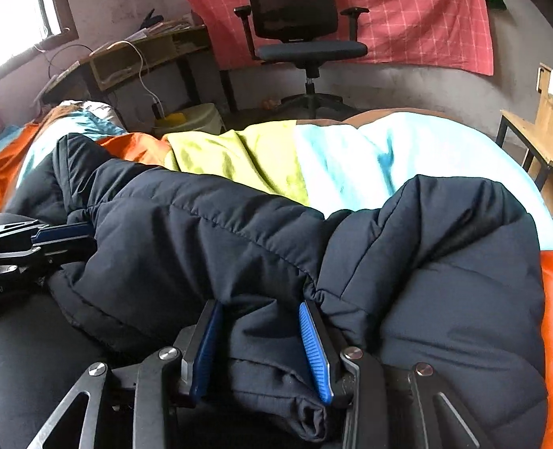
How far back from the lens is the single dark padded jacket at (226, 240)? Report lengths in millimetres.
~118 millimetres
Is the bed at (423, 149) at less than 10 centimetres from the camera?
no
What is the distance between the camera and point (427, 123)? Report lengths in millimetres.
~214 millimetres
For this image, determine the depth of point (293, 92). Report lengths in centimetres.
~145.9 centimetres
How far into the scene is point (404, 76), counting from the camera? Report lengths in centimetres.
~117.6 centimetres
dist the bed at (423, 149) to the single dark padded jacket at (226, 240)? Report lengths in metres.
~0.203 metres
